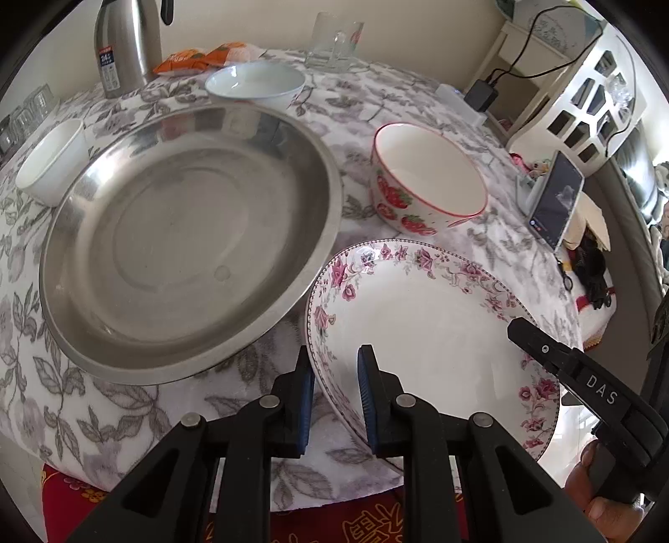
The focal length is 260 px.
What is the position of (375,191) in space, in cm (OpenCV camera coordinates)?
(3.5, -8.1, 20.2)

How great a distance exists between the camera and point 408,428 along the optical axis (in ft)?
0.222

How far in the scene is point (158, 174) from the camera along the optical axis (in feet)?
0.558

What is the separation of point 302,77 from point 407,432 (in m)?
0.328

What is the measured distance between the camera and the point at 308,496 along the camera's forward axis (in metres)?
0.133

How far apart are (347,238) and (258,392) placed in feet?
0.457

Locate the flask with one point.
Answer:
(125,45)

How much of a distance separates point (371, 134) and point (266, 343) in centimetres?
26.8

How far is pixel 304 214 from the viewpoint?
16.6 cm

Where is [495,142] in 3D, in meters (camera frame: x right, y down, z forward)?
(0.328, -0.294, 0.381)

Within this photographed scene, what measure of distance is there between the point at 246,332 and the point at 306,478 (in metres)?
0.116

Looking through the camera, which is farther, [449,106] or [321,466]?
[449,106]

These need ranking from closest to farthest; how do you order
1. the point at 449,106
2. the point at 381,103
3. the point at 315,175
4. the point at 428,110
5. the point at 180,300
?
the point at 180,300, the point at 315,175, the point at 381,103, the point at 428,110, the point at 449,106

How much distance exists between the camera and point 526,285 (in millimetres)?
251

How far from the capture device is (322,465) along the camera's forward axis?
0.474 ft

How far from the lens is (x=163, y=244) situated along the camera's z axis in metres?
0.151

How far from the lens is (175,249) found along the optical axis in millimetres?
151

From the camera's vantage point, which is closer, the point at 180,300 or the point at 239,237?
the point at 180,300

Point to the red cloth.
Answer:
[368, 529]
